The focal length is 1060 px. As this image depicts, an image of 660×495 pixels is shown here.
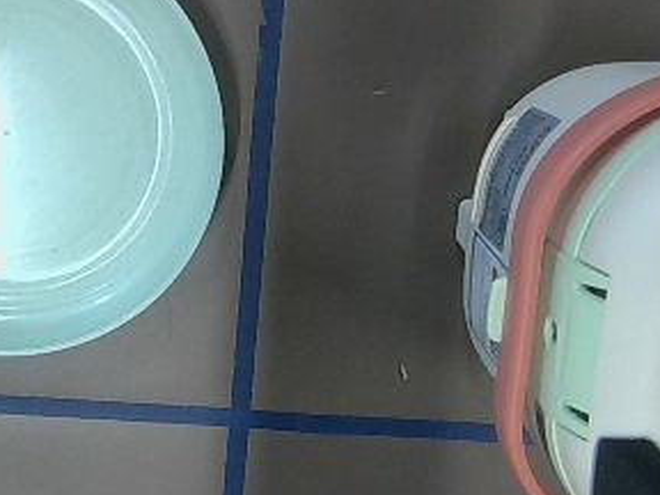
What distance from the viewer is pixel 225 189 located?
1.604 ft

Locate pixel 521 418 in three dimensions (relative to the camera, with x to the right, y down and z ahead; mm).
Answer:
(63, 57, 369)

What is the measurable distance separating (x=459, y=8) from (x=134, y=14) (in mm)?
146

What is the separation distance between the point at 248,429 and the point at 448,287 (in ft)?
0.383

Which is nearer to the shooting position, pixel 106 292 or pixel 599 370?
pixel 599 370

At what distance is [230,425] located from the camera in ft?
1.685

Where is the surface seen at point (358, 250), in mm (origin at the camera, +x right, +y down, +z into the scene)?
(13, 1, 502)

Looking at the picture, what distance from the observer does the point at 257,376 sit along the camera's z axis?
0.510 meters

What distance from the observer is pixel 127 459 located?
51.2 centimetres

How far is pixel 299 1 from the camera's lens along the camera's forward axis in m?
0.475

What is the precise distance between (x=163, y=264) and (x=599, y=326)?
0.219 metres

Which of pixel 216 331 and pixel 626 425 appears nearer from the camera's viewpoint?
pixel 626 425

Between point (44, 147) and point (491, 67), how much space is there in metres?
0.206

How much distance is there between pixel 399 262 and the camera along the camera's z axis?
0.505 m

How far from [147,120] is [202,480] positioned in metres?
0.178

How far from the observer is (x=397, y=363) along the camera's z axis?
20.31 inches

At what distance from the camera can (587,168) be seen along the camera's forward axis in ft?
1.138

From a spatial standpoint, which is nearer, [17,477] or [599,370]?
[599,370]

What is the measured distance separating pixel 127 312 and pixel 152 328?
0.019m

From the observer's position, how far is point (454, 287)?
51.1cm

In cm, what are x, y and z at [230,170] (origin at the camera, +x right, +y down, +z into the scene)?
(-4.6, -3.5, 48.7)
